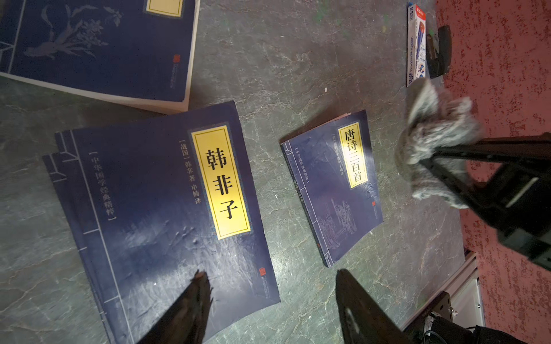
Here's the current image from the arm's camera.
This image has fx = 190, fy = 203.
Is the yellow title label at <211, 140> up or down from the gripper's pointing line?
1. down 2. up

2. up

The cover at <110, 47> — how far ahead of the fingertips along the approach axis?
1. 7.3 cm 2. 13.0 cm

2. 13.0 cm

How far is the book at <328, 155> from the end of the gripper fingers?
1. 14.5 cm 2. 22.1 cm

2. 22.1 cm

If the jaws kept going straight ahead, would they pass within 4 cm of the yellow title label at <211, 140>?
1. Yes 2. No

2. No

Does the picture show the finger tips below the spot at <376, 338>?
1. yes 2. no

2. no

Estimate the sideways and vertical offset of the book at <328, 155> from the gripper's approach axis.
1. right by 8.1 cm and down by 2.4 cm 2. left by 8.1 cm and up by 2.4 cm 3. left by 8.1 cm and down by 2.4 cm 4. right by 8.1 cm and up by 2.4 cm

1. right by 8.1 cm and down by 2.4 cm

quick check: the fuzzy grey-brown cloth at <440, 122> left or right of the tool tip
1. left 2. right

2. right

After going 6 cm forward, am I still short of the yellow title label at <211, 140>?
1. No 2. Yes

2. Yes

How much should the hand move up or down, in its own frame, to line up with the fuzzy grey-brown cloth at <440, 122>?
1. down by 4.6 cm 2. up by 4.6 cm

2. up by 4.6 cm

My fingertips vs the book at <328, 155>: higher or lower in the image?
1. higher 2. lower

2. lower

